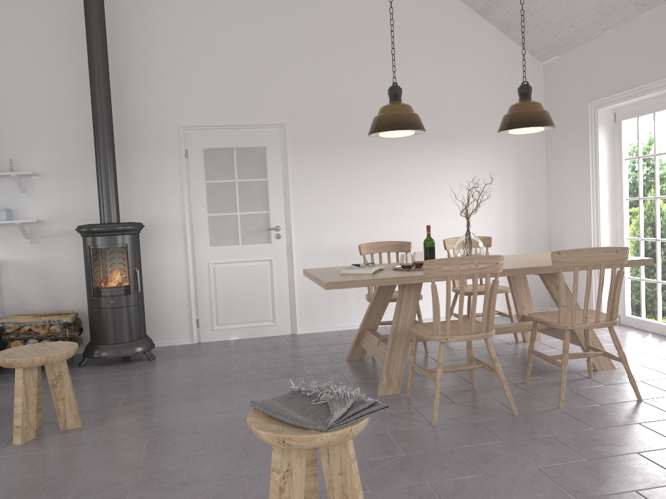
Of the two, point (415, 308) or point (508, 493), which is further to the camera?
point (415, 308)

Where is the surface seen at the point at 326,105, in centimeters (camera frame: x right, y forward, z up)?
(-7, 566, 141)

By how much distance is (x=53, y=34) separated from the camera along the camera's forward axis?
5161 millimetres

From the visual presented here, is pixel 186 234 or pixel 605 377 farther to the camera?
pixel 186 234

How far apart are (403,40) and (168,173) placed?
267 cm

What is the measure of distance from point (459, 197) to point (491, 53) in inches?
60.1

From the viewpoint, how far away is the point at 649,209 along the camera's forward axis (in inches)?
196

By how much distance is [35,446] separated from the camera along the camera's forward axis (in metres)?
3.10

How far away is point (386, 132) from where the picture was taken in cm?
401

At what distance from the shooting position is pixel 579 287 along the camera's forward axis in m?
5.69

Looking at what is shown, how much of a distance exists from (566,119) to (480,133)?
2.71ft

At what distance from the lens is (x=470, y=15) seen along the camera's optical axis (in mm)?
5893

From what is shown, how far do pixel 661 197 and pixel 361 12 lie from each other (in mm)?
3231

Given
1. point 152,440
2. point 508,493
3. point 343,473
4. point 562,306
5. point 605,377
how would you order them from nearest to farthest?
point 343,473 → point 508,493 → point 152,440 → point 562,306 → point 605,377

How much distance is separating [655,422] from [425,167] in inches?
136

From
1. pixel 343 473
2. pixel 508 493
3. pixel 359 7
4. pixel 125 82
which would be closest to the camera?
pixel 343 473

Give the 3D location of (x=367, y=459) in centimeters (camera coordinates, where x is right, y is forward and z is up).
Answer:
(16, 272, -99)

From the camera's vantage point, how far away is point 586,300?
3321 mm

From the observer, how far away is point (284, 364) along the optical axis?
15.0ft

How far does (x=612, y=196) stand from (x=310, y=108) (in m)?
2.97

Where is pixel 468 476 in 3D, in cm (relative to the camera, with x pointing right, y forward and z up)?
(59, 250, -98)

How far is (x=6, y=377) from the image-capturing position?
15.1 feet

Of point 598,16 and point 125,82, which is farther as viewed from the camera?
point 125,82
